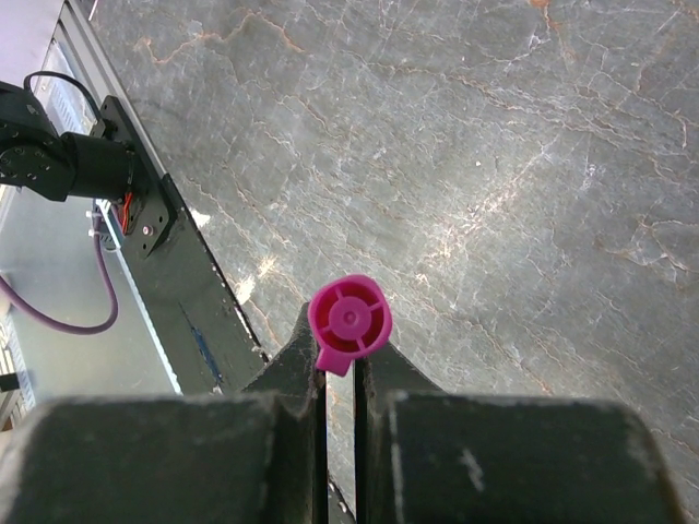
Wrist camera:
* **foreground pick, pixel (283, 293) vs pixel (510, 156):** pixel (510, 156)
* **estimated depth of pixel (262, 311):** 34.8 cm
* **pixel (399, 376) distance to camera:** 9.2 cm
